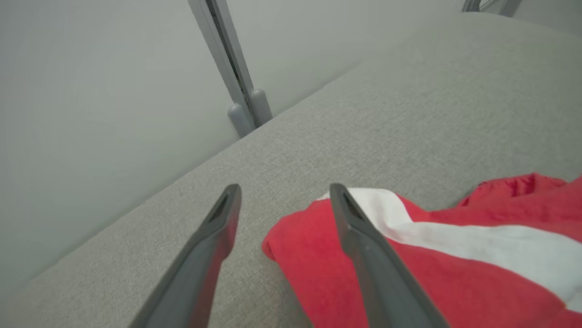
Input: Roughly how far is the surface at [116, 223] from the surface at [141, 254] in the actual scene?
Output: 76 mm
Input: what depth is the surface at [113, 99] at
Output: 380 mm
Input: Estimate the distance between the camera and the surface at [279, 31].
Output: 496 mm
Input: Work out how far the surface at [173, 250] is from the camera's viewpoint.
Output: 214 mm
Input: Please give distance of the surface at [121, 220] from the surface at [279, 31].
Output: 477 mm
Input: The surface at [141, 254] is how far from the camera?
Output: 221 mm
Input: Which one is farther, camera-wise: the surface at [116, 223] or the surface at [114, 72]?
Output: The surface at [114, 72]
